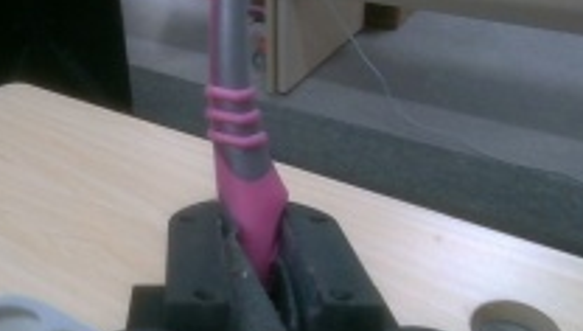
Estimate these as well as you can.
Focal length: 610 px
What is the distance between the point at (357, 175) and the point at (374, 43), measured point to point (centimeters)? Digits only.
76.9
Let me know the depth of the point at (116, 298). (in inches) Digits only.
15.1
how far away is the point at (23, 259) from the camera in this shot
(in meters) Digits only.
0.409
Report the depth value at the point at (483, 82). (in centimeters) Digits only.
198.6
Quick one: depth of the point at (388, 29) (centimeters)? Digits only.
231.0
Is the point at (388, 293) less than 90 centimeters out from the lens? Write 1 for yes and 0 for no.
1
